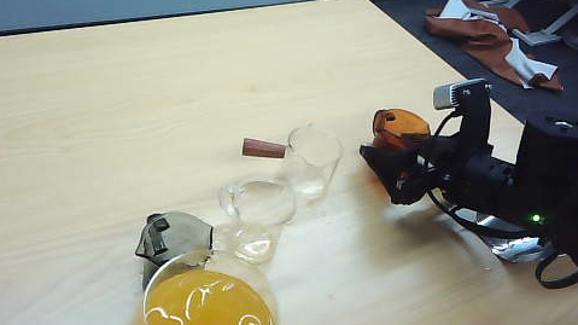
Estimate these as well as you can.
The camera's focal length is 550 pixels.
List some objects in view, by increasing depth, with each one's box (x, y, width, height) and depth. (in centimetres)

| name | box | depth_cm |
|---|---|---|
| clear glass cup | [218, 178, 78, 85] | 57.7 |
| brown wooden handle | [241, 138, 45, 20] | 57.9 |
| clear glass cup | [282, 124, 61, 75] | 65.5 |

